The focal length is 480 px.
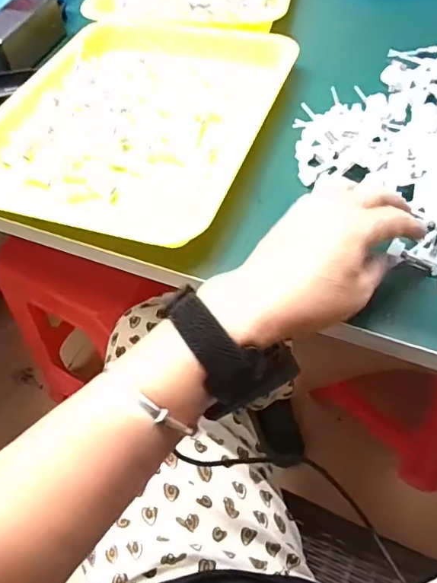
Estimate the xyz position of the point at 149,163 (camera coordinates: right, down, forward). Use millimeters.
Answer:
(-65, -120, 457)

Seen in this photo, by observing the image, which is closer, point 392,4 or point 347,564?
point 347,564

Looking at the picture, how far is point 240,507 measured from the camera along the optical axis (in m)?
0.480

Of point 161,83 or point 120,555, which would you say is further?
point 161,83

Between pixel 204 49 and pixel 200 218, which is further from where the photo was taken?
pixel 204 49

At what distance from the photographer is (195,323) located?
0.259m

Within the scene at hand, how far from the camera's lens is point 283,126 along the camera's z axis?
0.460 meters

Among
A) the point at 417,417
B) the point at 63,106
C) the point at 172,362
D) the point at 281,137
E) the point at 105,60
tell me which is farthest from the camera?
the point at 417,417

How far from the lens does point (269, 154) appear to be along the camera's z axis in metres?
0.447

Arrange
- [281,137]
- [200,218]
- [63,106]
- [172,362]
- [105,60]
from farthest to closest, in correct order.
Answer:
1. [105,60]
2. [63,106]
3. [281,137]
4. [200,218]
5. [172,362]

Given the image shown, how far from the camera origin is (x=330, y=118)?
1.476 ft

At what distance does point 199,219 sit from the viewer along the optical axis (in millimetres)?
412

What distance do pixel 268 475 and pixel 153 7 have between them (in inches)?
23.07

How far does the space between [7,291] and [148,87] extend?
45.5 centimetres

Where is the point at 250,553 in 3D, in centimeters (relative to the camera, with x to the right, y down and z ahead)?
(3.0, 24.8, 45.1)

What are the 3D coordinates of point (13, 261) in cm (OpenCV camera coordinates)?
(-33.8, -4.9, 79.8)

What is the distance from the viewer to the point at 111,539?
44.7cm

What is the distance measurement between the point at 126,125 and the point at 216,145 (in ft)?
0.309

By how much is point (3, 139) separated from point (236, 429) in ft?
1.277

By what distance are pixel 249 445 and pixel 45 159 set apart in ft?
1.217

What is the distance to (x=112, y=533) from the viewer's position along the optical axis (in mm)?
450

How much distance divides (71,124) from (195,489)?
1.257ft

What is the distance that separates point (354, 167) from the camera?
428 millimetres
